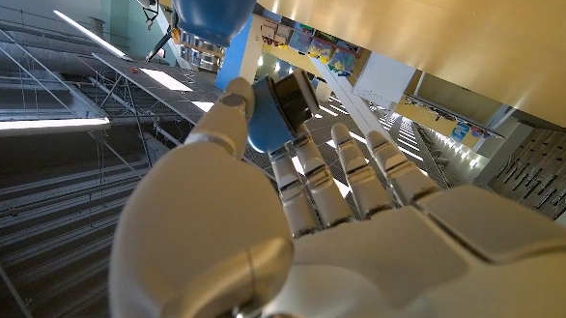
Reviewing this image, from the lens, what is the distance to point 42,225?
2410 millimetres

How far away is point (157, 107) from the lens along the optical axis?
4715 mm

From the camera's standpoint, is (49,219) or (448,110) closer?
(49,219)

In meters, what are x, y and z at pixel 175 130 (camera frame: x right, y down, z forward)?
(-2.339, -0.552, 4.706)

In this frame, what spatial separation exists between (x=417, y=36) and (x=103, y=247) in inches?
135.33

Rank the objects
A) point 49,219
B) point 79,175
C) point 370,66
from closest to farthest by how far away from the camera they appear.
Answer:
1. point 49,219
2. point 79,175
3. point 370,66

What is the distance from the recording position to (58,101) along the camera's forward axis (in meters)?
3.708

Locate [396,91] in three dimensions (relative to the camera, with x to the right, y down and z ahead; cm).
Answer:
(213.9, -116.4, 405.0)

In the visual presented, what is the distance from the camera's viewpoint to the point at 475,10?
1.432 feet

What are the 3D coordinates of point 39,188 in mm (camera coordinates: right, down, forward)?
(-3039, 347, 2702)

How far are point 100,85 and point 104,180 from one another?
2468mm

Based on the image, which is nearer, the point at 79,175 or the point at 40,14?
the point at 79,175

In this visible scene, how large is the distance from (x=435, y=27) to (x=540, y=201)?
6.892 metres

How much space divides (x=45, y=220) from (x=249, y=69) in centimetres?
515.4

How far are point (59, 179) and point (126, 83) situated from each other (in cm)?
247.1

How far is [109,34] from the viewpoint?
17.079 feet

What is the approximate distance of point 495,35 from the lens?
19.33 inches

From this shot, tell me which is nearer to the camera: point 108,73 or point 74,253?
point 74,253

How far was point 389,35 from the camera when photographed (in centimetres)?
84.2

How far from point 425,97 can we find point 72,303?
5.889 meters

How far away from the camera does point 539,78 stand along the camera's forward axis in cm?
61.2

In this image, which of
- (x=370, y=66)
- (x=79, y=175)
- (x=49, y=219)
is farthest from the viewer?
(x=370, y=66)

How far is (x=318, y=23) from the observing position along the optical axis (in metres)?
1.219
